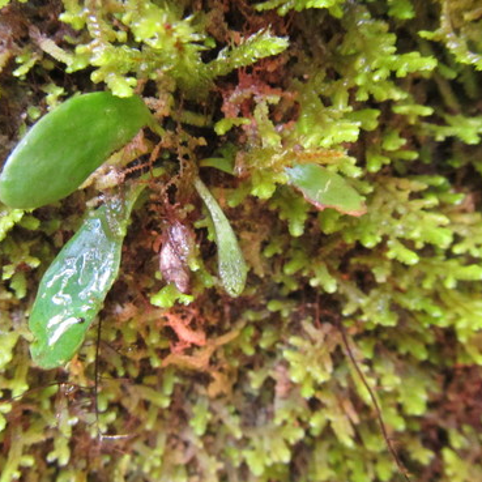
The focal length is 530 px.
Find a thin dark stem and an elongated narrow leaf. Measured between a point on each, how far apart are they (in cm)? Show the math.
Thin dark stem: at (97, 376), depth ≈ 9.1 cm
Elongated narrow leaf: at (79, 284), depth ≈ 7.6 cm
Gap in the image plane ≈ 1.7 cm
Depth gap = 9.1 - 7.6 = 1.5 cm
Distance = √(gap in the image plane² + depth gap²) = √(1.7² + 1.5²) = 2.3 cm
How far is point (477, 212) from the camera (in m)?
0.096
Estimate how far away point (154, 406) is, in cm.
9.8
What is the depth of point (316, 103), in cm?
8.2
